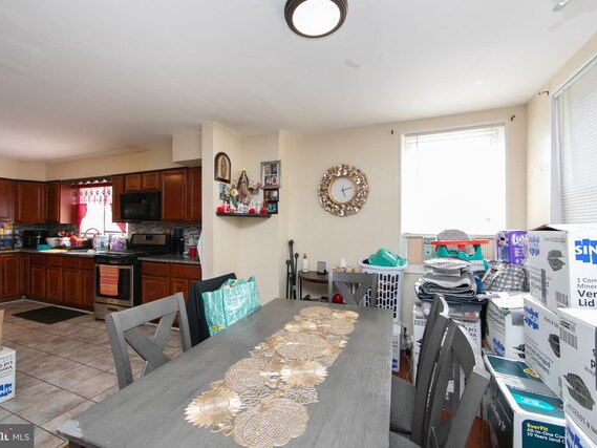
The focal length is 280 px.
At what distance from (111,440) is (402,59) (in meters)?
2.42

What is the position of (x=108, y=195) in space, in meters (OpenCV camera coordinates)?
(-3.34, -0.50, 4.89)

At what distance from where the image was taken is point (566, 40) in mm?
1758

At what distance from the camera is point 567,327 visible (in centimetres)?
104

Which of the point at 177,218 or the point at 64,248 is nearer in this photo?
the point at 177,218

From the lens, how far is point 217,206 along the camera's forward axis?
10.5 feet

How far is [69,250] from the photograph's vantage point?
15.5ft

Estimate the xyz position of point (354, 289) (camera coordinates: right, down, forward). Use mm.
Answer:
(580, 680, 2922)

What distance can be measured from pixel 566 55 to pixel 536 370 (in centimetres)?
205

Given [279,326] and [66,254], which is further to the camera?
[66,254]

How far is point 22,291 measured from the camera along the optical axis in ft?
15.8

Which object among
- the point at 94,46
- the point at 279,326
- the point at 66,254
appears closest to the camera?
the point at 279,326

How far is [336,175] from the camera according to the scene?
3.39 meters

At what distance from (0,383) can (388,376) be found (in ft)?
9.12

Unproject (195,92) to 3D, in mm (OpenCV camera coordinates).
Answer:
(-900, -1146, 2436)

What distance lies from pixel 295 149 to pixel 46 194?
4948mm

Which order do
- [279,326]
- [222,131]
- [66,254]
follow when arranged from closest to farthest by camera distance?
1. [279,326]
2. [222,131]
3. [66,254]

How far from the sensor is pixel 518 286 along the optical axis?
2.04 meters

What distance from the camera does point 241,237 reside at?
362 centimetres

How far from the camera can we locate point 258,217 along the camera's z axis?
3433mm

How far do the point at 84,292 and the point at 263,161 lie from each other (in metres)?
3.37

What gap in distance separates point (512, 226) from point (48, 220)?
7148mm
